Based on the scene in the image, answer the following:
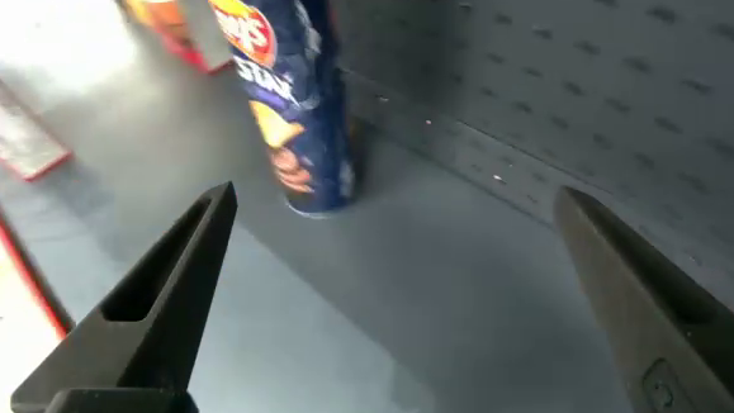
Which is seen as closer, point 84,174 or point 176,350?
point 176,350

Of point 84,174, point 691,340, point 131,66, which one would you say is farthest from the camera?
point 131,66

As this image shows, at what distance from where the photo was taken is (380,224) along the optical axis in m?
0.33

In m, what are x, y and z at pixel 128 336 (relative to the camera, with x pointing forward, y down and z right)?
(0.072, 0.023, -0.041)

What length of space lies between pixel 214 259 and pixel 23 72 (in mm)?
582

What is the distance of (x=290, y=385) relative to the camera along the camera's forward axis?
0.851 feet

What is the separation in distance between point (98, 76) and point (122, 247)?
269 mm

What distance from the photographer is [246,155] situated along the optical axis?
0.38m

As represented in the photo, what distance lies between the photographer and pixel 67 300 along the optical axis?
0.31m

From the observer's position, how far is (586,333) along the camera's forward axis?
264mm

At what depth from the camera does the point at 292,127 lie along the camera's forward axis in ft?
0.90

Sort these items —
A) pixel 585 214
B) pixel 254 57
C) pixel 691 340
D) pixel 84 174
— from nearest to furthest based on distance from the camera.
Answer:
pixel 691 340 < pixel 585 214 < pixel 254 57 < pixel 84 174

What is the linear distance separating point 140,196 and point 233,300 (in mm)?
144

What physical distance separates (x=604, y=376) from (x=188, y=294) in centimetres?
25.6

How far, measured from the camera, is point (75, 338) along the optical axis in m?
0.07

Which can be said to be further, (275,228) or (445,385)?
(275,228)

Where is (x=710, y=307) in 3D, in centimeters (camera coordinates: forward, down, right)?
(7.8, 1.9, 6.6)

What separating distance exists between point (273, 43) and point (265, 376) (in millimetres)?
202

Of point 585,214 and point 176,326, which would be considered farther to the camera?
point 585,214

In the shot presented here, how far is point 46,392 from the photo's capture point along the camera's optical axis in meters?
0.06

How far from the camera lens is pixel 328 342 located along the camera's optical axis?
274mm

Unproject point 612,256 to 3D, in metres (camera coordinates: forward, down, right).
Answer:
(0.093, 0.011, 0.056)

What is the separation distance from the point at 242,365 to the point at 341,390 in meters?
0.07
